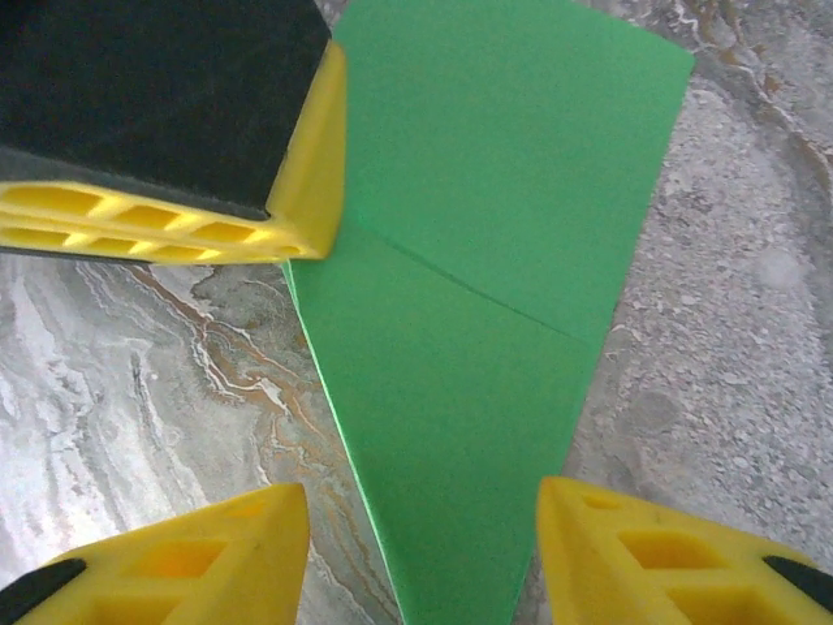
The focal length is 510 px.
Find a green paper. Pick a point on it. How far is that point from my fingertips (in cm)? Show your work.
Where the fingertips would meet: at (423, 505), depth ≈ 9.3 cm
Green paper: at (510, 124), depth ≈ 14.7 cm
Ahead = object depth - fingertip depth = 14.7 - 9.3 = 5.4 cm
Right of the fingertips ≈ 2.6 cm
Down from the fingertips ≈ -9.0 cm
Total distance = sqrt(ahead^2 + right^2 + down^2) = sqrt(5.4^2 + 2.6^2 + (-9.0)^2) = 10.8 cm
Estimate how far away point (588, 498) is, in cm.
8.1
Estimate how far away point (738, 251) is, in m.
0.14
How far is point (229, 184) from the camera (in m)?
0.07
